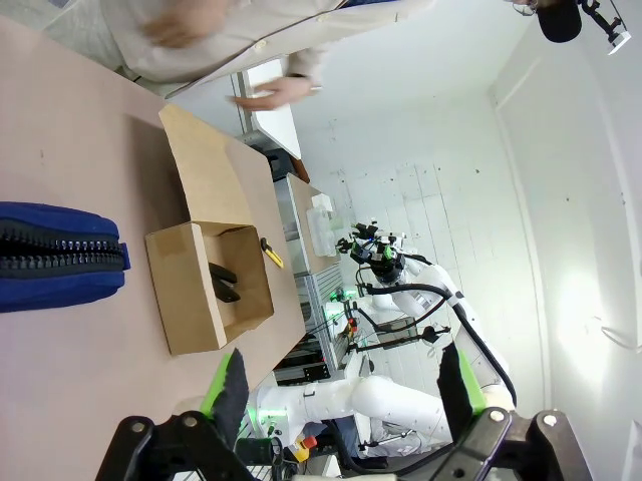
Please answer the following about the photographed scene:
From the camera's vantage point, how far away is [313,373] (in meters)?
2.043

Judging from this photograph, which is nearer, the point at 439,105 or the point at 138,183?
the point at 138,183

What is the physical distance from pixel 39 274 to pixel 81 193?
15.6cm

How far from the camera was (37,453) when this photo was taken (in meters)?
0.229

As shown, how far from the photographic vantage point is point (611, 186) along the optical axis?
1.659 m

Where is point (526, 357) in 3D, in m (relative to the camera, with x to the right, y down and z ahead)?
(2.154, 1.168, 3.278)

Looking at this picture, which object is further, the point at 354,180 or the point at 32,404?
the point at 354,180

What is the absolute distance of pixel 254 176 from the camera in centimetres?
101.5

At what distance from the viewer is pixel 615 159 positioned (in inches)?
60.88

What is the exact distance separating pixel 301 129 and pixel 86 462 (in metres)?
3.483

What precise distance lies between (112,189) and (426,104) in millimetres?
3376

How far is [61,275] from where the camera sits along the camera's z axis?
0.957 feet

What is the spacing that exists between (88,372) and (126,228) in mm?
210

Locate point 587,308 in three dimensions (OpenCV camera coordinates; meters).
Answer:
(2.036, 0.475, 2.228)

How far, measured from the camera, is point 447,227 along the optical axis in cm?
333.5

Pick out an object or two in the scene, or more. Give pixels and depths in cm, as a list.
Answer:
- box (191, 290): 48.3 cm

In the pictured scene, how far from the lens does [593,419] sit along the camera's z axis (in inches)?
83.81

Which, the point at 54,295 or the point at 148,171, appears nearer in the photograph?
the point at 54,295
